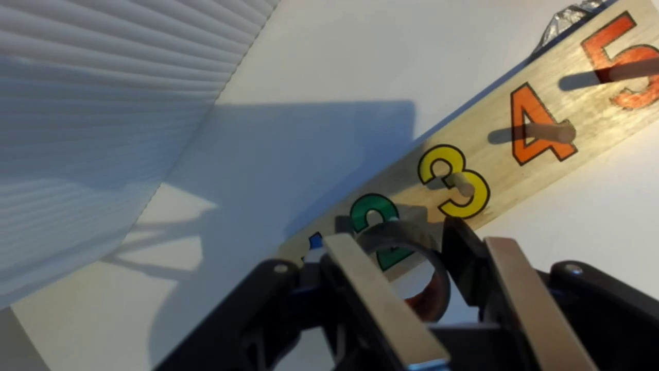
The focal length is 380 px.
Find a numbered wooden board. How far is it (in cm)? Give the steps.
Position in the image: (511, 164)
Edge pixels: (457, 117), (517, 203)
Span in pixels = sqrt((517 - 457)^2 + (203 - 117)^2) = 105 px
Actual span: about 5.3 cm
Distance from the camera = focal length * actual span / span in pixels = 380 * 5.3 / 105 = 19.2 cm
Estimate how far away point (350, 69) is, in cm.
20.8
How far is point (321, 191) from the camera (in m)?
0.223
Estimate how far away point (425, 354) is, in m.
0.072
